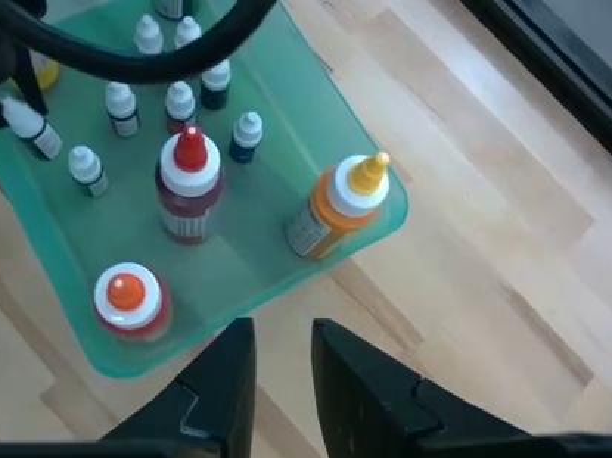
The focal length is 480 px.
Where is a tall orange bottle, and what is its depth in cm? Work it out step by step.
Position in the image: (353, 189)
Edges: (319, 181), (364, 225)
Size in pixels = √((364 - 319)² + (225 - 181)²) = 63 px
Real size ≈ 3.1 cm
Depth = focal length · real size / size in pixels = 480 · 3.1 / 63 = 23.6 cm
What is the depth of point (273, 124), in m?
0.333
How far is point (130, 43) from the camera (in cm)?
33.3
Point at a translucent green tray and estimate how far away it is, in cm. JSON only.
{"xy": [224, 274], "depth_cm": 30.6}
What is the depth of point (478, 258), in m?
0.331
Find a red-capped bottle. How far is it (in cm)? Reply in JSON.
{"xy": [188, 174], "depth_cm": 21.4}
